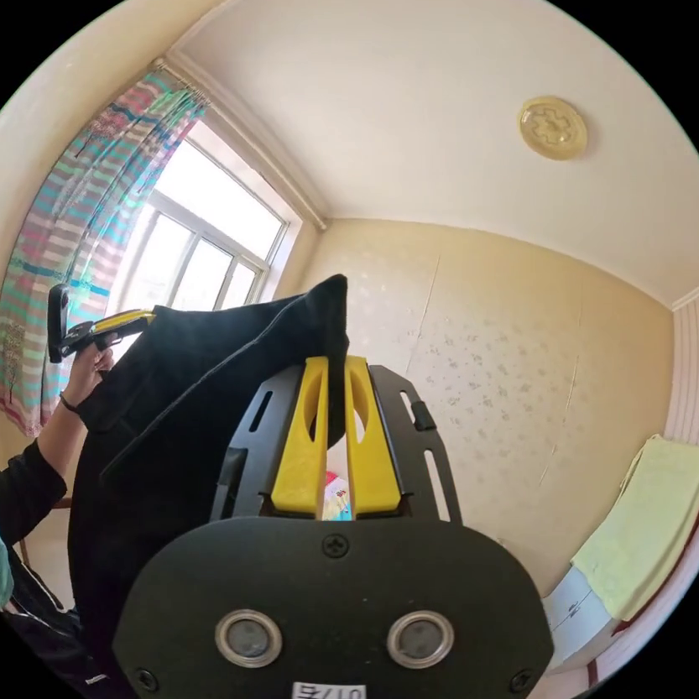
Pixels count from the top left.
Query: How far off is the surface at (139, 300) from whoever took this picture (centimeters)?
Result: The camera is 141 cm from the surface at (139, 300).
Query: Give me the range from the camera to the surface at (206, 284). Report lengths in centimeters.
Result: The depth is 197 cm.
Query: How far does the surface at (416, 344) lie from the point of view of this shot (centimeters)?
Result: 214 cm from the camera.
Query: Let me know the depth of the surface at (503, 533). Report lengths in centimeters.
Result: The depth is 144 cm.
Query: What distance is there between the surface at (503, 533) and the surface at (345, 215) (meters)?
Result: That's roughly 3.84 m.
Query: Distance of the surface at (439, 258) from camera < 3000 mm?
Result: Yep.
